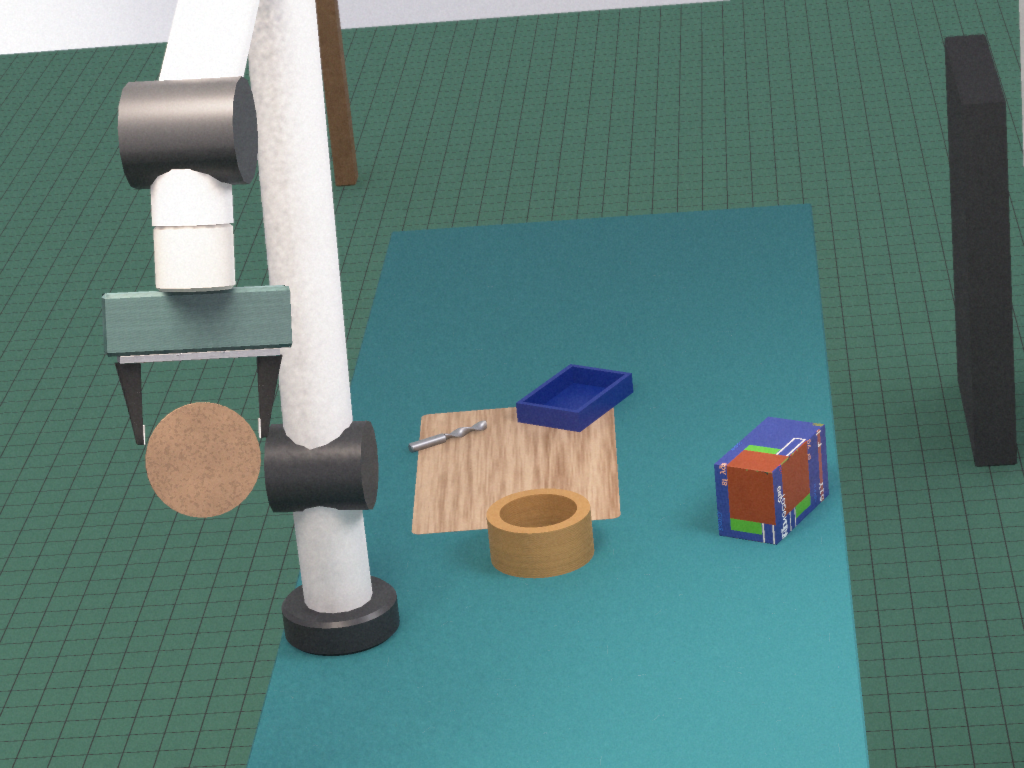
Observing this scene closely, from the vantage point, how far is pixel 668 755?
2.582m

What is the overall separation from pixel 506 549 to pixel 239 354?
0.632m

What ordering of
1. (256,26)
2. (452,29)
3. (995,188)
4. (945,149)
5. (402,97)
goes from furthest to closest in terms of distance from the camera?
(452,29) > (402,97) > (945,149) > (995,188) > (256,26)

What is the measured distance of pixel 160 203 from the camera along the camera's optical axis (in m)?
2.321

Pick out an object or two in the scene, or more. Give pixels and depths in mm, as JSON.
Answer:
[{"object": "coaster", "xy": [203, 459], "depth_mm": 2360}, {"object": "box", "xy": [771, 480], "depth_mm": 2912}]

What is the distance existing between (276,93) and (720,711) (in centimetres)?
66.7

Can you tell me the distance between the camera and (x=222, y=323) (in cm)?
234.5

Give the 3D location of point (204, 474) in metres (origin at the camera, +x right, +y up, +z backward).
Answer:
(-0.239, -0.070, -2.361)

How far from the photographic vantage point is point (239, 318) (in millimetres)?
2347

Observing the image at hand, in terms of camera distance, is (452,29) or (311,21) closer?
(311,21)

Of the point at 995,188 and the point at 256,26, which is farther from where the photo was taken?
the point at 995,188

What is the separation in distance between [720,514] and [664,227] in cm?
90.5

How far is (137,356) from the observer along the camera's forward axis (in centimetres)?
233.3

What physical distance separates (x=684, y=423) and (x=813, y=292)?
391 mm

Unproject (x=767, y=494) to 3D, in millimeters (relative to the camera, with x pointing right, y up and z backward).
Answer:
(246, -106, -2921)

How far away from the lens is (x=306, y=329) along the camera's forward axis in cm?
272.6

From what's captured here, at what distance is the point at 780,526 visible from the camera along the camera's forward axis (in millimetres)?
2939

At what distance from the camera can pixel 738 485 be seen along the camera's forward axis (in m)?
2.934
